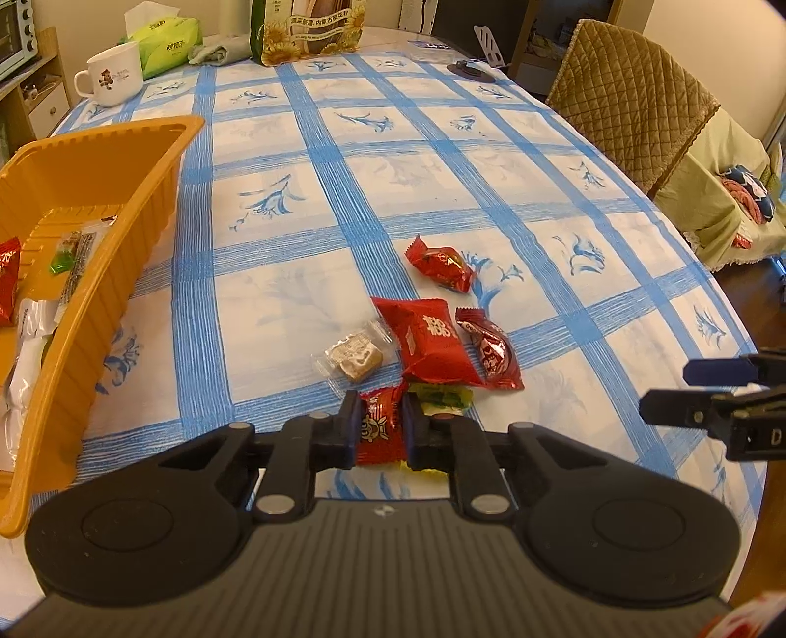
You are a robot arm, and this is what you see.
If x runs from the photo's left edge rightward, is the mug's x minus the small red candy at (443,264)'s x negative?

yes

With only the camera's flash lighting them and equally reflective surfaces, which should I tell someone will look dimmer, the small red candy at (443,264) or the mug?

the mug

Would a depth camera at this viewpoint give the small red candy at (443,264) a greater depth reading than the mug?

no

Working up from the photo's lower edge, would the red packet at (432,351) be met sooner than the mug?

yes

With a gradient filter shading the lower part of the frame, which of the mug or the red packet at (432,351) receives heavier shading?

the red packet

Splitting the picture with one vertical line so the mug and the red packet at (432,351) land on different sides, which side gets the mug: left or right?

left

